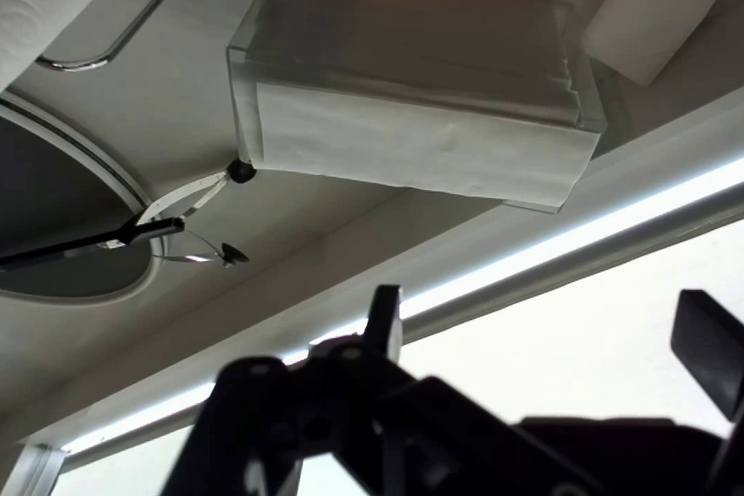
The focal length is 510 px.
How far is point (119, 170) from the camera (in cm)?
62.1
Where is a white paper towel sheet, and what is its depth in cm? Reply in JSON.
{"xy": [336, 134], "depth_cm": 36.0}
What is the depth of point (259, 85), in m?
0.326
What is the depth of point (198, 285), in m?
0.841
